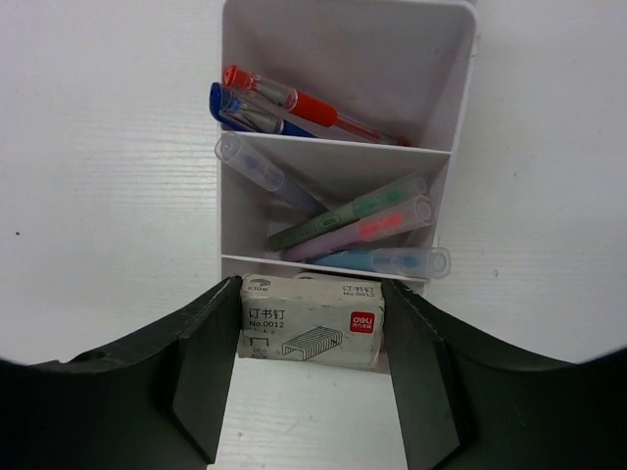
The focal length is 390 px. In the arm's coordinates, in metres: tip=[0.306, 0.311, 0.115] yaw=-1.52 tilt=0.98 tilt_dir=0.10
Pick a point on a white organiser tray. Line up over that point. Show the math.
White organiser tray: pixel (388, 61)
Spot straight below the gripper: (310, 287)
Offset right in the image ≈ 0.033 m
Offset up in the image ≈ 0.096 m
Image right, in the arm's axes = (cos(yaw), sin(yaw)) = (cos(-1.52), sin(-1.52)) = (0.051, -0.999)
Image up, in the arm's axes = (-sin(yaw), cos(yaw)) = (0.999, 0.051)
Move = offset right · image right + offset up · image up = 0.033 · (0.051, -0.999) + 0.096 · (0.999, 0.051) = (0.098, -0.028) m
Target = tip + move = (0.306, 0.311) + (0.098, -0.028) = (0.404, 0.283) m
Length of the move = √(0.098² + (-0.028)²) = 0.102 m
Already lined up (within 0.02 m)? 0.102 ≥ 0.02, so no
